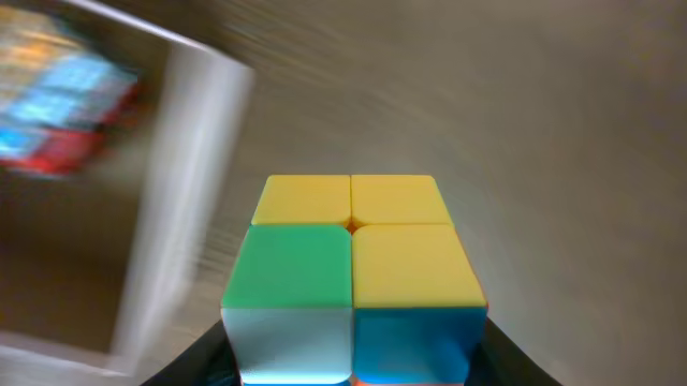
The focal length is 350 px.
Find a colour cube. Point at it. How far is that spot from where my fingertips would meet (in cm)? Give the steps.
Where the fingertips would meet: at (339, 319), depth ≈ 9.5 cm
Colour cube: at (356, 307), depth ≈ 6.3 cm
Ahead = object depth - fingertip depth = 6.3 - 9.5 = -3.2 cm
Right of the fingertips ≈ 0.3 cm
Down from the fingertips ≈ -1.4 cm
Distance = sqrt(ahead^2 + right^2 + down^2) = sqrt((-3.2)^2 + 0.3^2 + (-1.4)^2) = 3.5 cm
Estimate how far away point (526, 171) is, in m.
0.290
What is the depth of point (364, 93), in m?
0.264
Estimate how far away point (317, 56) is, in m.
0.254
